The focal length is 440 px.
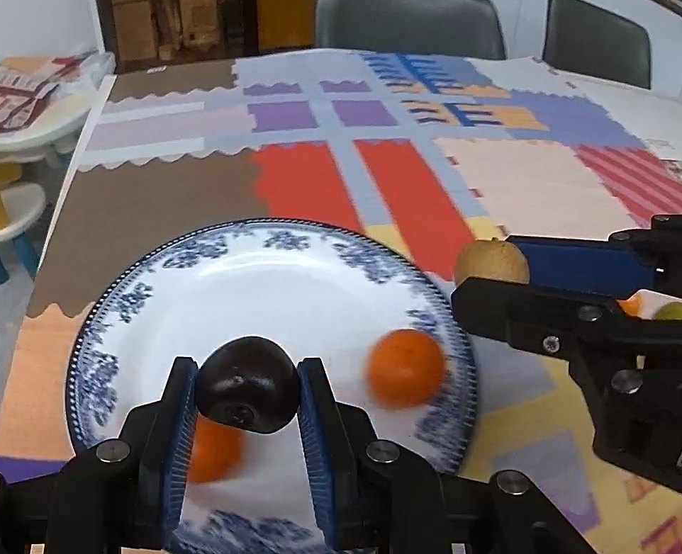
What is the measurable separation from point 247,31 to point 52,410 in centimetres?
117.2

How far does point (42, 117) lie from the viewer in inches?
34.57

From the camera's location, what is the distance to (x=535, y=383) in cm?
24.4

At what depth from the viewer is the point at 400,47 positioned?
639 mm

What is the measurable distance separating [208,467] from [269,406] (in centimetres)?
8.2

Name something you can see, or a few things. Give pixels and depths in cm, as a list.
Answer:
- dark purple plum (249, 390): 10.5 cm
- blue-and-white plate (140, 302): 23.7 cm

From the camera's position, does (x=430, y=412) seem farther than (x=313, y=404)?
Yes

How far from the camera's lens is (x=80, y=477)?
0.063 m

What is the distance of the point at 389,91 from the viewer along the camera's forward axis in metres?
0.500

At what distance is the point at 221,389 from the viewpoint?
0.105 meters

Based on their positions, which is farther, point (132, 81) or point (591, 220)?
point (132, 81)

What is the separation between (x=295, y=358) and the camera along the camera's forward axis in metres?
0.236

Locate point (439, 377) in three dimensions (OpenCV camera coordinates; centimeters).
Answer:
(4.9, 4.9, 20.8)

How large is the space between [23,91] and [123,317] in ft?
3.883

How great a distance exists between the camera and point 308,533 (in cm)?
16.4

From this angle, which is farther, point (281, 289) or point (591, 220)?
point (591, 220)

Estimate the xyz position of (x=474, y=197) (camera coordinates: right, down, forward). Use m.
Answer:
(0.118, -0.067, 0.363)

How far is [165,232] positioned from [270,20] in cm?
101.8
